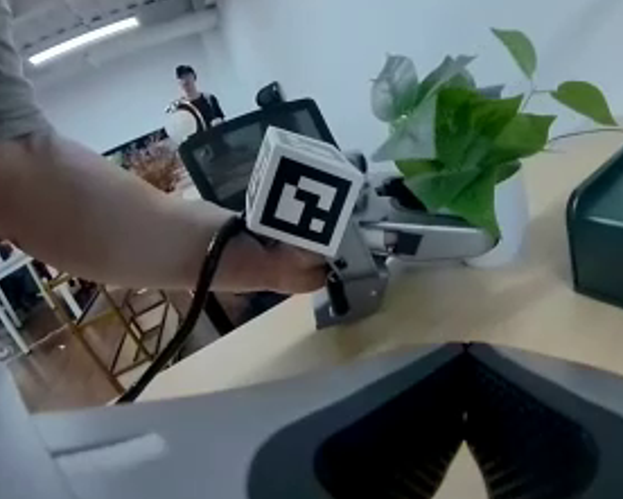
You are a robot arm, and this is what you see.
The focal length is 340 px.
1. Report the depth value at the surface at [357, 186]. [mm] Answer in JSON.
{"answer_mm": 233}
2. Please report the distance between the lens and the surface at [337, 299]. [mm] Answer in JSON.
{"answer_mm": 299}
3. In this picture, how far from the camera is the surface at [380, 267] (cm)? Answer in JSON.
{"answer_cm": 28.0}
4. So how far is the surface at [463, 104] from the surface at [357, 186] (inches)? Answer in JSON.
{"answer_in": 3.7}
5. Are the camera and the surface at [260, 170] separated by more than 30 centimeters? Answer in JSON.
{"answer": false}
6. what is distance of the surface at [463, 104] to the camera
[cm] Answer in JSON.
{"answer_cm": 20.7}
